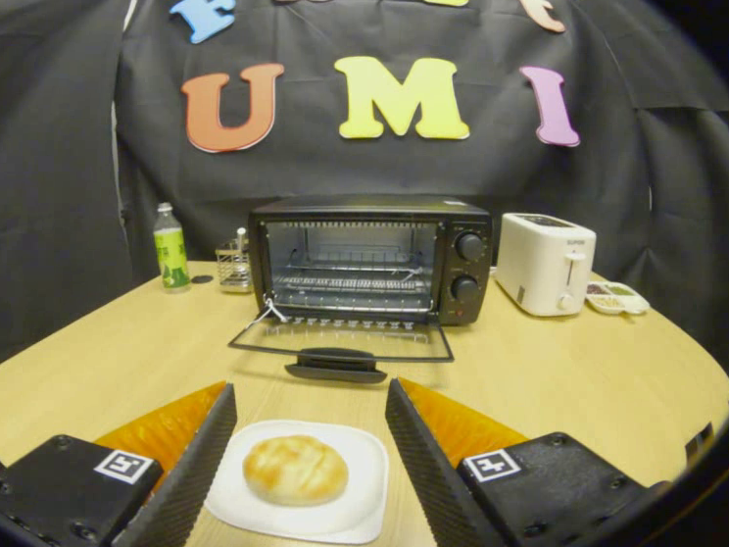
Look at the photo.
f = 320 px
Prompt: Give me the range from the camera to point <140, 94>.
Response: 63.5 cm

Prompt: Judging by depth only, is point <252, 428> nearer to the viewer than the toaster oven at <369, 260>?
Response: yes

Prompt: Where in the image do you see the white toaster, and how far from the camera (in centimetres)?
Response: <546, 262>, 44.2 cm

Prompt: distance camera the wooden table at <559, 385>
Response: 28.0 cm

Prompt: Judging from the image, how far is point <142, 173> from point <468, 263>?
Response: 95.0 cm

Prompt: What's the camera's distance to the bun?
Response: 16.4 cm

